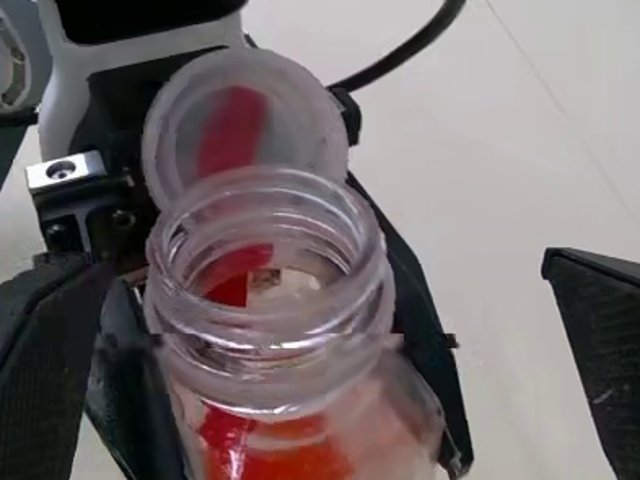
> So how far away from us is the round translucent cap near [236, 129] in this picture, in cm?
11.6 cm
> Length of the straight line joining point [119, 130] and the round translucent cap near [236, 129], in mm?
37 mm
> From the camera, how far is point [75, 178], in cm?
13.4 cm
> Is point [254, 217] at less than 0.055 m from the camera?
Nope
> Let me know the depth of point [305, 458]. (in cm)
10.3 cm
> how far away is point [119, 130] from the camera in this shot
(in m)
0.139 m
